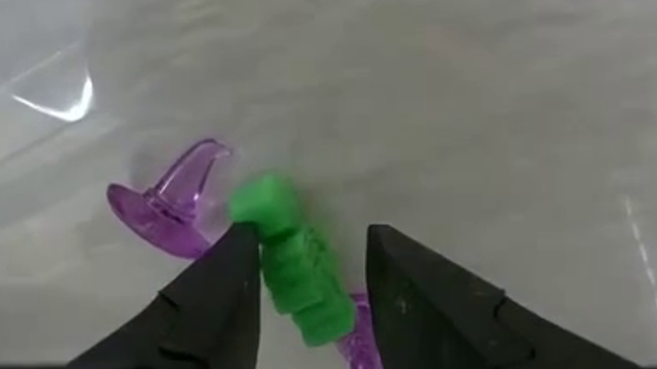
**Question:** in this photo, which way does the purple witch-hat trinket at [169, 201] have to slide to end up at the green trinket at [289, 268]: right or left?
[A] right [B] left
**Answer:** A

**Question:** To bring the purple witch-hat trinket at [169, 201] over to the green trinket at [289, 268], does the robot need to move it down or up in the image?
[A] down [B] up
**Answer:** A

